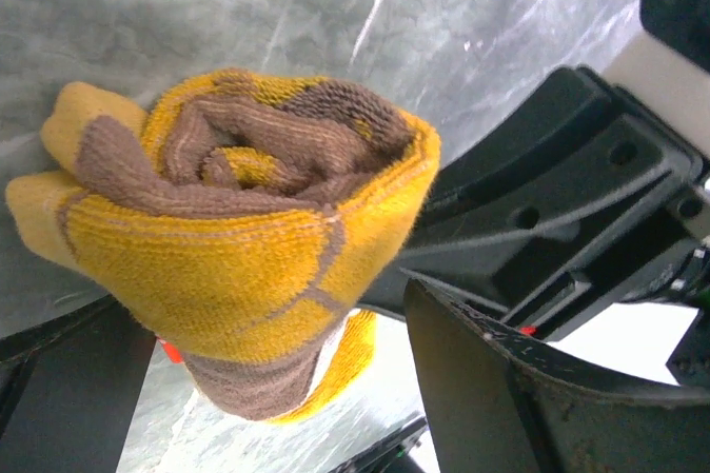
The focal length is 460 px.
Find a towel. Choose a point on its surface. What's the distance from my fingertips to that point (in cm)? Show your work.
Where the fingertips would meet: pixel (278, 285), depth ≈ 14.9 cm
Towel: pixel (228, 204), depth ≈ 8.3 cm
Forward = object depth - fingertip depth = 8.3 - 14.9 = -6.6 cm
Right of the fingertips ≈ -0.6 cm
Down from the fingertips ≈ -2.2 cm
Straight-line distance = sqrt(forward^2 + right^2 + down^2) = sqrt((-6.6)^2 + (-0.6)^2 + (-2.2)^2) = 7.0 cm
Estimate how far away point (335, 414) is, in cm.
35.4
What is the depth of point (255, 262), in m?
0.080
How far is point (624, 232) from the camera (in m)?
0.150
